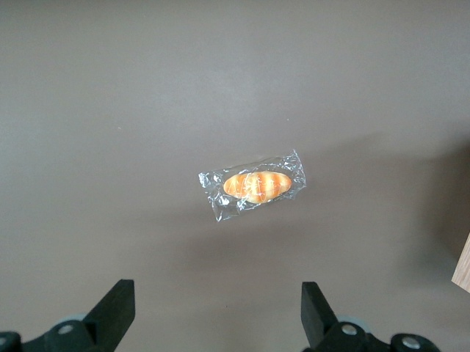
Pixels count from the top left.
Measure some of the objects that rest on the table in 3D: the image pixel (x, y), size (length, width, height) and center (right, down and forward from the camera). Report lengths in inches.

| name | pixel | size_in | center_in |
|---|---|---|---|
| plastic wrapped bread | [230, 192] | [8.1, 4.0, 1.1] | [1.6, 0.9, 22.6] |

